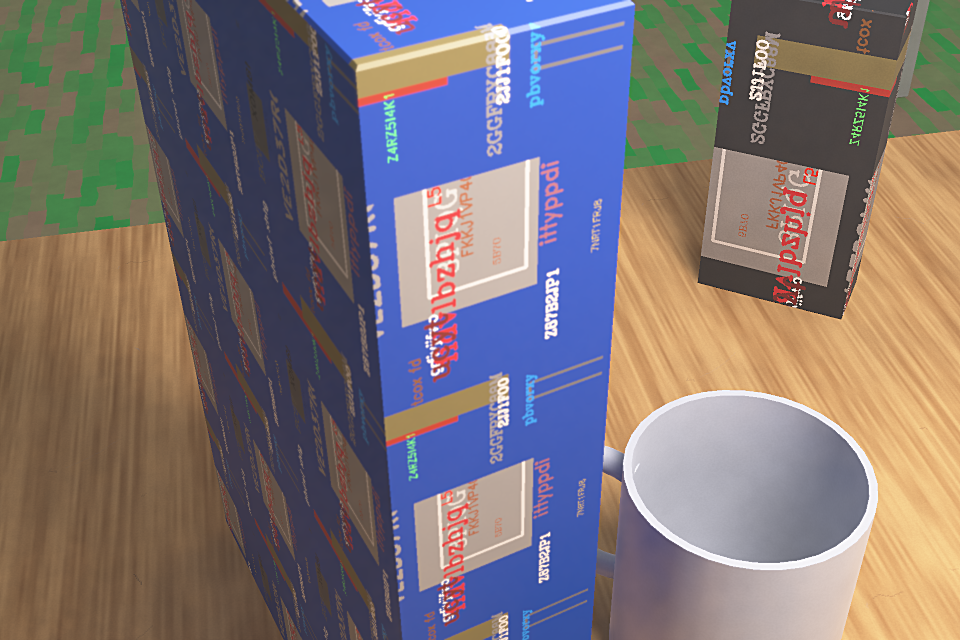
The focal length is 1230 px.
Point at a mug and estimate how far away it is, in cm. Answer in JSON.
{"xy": [737, 508], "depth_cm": 51.2}
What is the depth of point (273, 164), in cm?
28.8
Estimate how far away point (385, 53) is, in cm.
22.0
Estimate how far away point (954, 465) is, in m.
0.583
